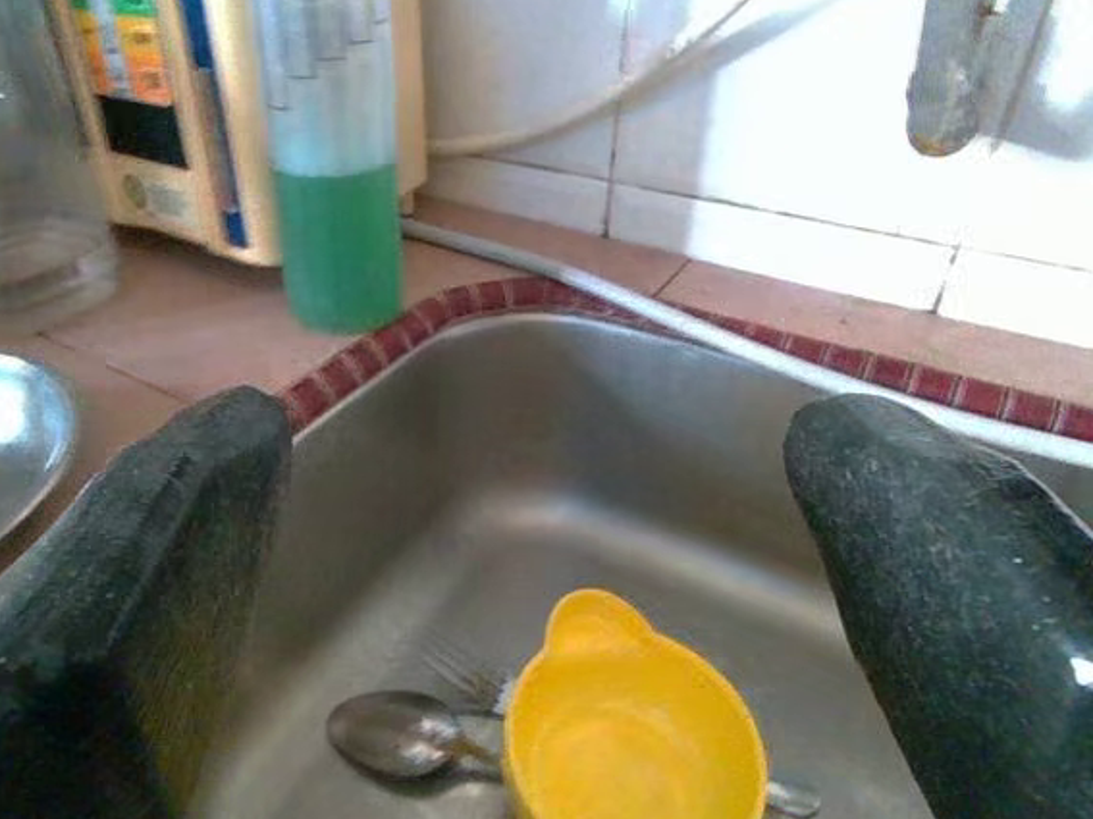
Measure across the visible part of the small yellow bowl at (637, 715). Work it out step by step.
Real span ≈ 10.7 cm
Opposite edges: (507, 715), (750, 715)
Apparent span = 750 - 507 = 243 px
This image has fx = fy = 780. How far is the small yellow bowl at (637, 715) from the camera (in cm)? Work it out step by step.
Depth = focal length × real span / apparent span = 780 × 10.7 / 243 = 34.3 cm
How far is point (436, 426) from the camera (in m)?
0.435
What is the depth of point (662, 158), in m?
0.460
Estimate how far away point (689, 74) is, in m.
0.430
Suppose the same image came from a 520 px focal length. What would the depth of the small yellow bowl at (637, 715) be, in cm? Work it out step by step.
Depth = focal length × real span / apparent span = 520 × 10.7 / 243 = 22.9 cm
